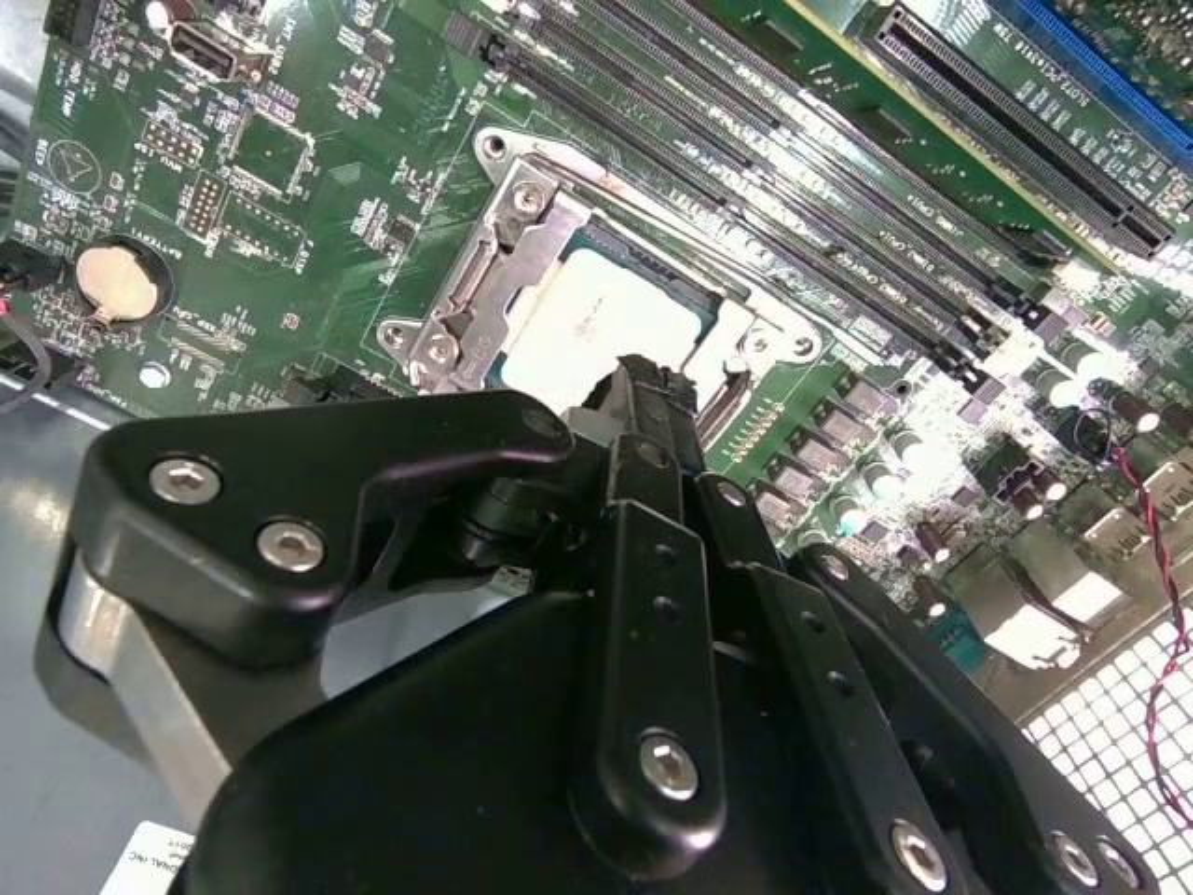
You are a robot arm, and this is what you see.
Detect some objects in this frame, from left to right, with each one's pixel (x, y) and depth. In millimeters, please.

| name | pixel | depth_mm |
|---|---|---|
| green circuit board | [295, 211] | 182 |
| black expansion slot | [528, 69] | 164 |
| green motherboard | [910, 248] | 184 |
| black expansion slot | [927, 301] | 189 |
| black expansion slot | [990, 112] | 164 |
| blue connector slot | [1055, 38] | 157 |

